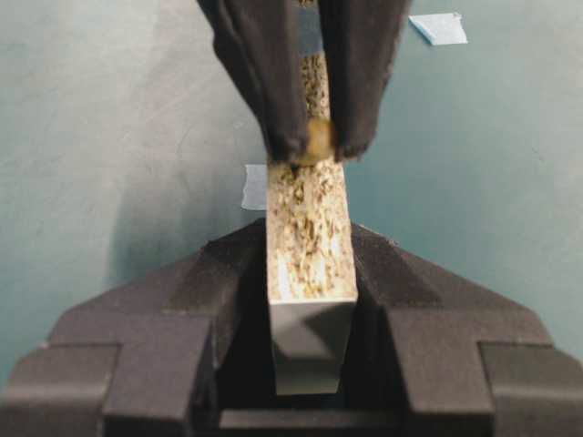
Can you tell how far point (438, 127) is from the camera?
Depth: 8 inches.

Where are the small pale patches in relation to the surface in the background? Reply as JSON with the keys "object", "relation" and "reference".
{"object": "small pale patches", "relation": "on", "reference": "greenish surface"}

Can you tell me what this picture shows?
A close-up of dark gripper fingers around a speckled tan stick with a pale end, with another pair of dark fingers reaching in from above over a greenish surface.

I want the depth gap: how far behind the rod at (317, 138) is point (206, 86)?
4 inches.

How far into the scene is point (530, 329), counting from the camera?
3 inches.

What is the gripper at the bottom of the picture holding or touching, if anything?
a speckled tan stick

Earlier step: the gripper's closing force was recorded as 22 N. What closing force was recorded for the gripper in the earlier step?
The recorded closing force was 22 N.

